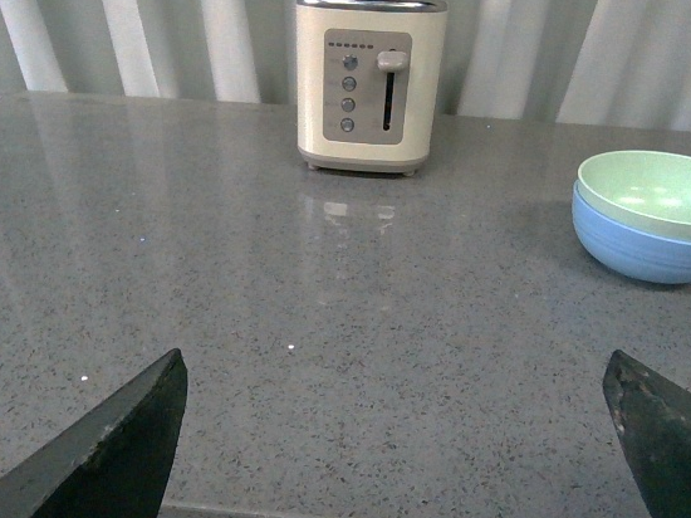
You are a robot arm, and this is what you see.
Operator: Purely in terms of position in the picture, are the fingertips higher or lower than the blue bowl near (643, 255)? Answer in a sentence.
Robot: In the picture, the fingertips appear lower than the blue bowl near (643, 255).
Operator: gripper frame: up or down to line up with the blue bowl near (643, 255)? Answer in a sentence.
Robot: Move the gripper down.
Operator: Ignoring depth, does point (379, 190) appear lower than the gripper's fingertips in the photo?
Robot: No.
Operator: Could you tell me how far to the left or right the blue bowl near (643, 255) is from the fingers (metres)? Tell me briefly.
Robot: 0.216 m right, approximately.
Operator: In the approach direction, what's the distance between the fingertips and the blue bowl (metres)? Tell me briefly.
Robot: 0.248 m along the approach axis.
